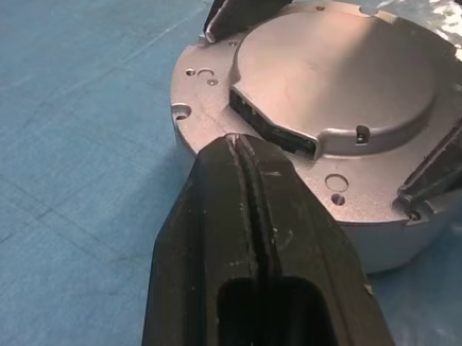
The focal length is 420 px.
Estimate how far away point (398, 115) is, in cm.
10.2
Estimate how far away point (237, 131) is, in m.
0.112
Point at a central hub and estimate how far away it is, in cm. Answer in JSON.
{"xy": [329, 82], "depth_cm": 11.2}
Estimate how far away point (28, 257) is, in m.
0.133
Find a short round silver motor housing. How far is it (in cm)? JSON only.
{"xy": [355, 91], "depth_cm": 10.9}
